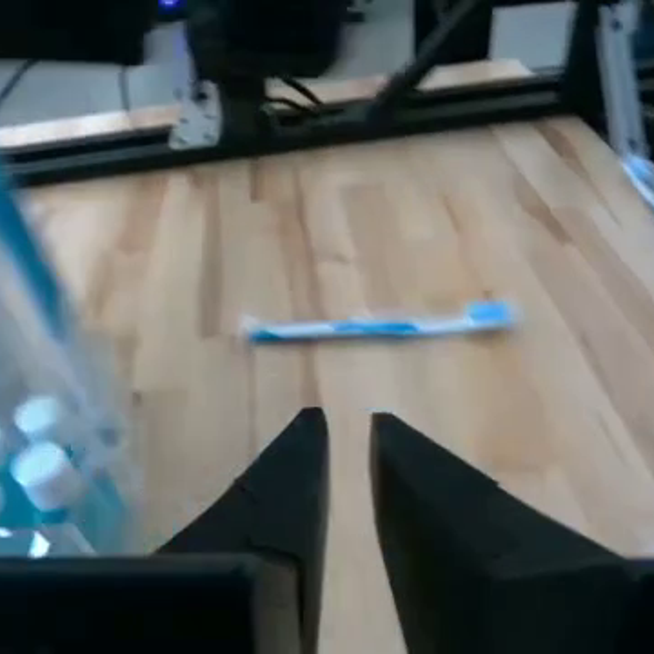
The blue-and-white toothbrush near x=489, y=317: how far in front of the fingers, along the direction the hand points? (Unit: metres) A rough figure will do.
The blue-and-white toothbrush near x=489, y=317: 0.29 meters.
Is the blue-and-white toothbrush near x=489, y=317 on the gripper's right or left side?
Right!
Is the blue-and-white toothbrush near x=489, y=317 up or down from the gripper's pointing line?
You'd move down.
